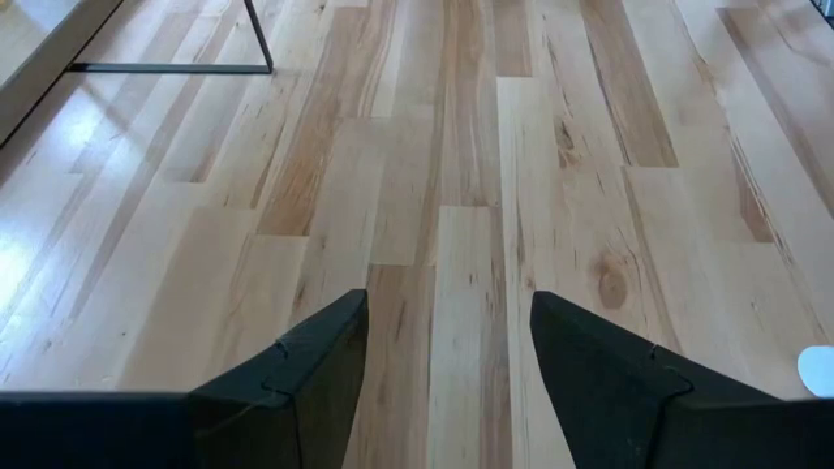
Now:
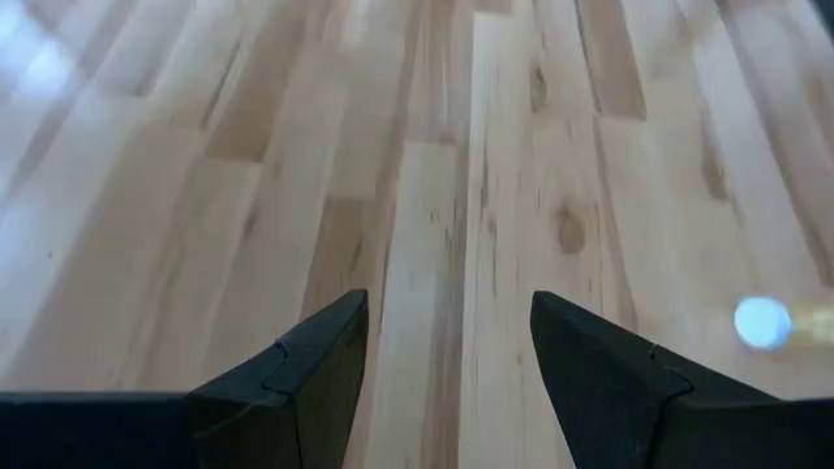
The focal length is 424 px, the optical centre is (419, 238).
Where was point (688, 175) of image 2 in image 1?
[727, 219]
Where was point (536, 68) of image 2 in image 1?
[560, 124]
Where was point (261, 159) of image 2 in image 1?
[306, 233]
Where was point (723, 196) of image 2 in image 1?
[768, 239]
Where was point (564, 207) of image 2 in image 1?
[602, 261]
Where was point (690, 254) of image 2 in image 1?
[738, 302]
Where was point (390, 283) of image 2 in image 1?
[435, 347]
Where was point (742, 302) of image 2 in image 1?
[802, 351]
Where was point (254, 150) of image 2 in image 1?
[300, 225]
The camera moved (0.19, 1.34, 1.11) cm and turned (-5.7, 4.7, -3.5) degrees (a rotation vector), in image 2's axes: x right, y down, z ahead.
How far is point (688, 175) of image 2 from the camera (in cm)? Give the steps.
Same point in image 1: (727, 219)
Lens distortion: small
With the camera's turn undone = (727, 219) rotated by (5.7, -4.7, 3.5) degrees = (680, 196)
Shift in y = 196 - 175 = 21 px
Pixels from centre = 196 - 238 = -42 px
Depth = (focal length · move down - pixels from centre · move ahead) / shift = (424 · 1.34 - (-42) · 1.11) / 21 = (568.16 - (-46.62)) / 21 = 614.78 / 21 = 29.3 cm
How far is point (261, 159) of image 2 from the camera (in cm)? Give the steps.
Same point in image 1: (306, 233)
Lens distortion: small
With the camera's turn undone = (306, 233) rotated by (5.7, -4.7, 3.5) degrees = (269, 182)
Shift in y = 182 - 159 = 23 px
Pixels from centre = 182 - 238 = -56 px
Depth = (focal length · move down - pixels from centre · move ahead) / shift = (424 · 1.34 - (-56) · 1.11) / 23 = (568.16 - (-62.16)) / 23 = 630.32 / 23 = 27.4 cm
